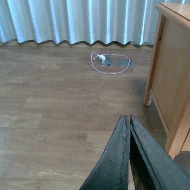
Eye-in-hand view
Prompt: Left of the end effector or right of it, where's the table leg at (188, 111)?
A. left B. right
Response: B. right

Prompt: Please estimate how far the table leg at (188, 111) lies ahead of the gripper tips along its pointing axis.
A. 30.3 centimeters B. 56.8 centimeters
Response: A. 30.3 centimeters

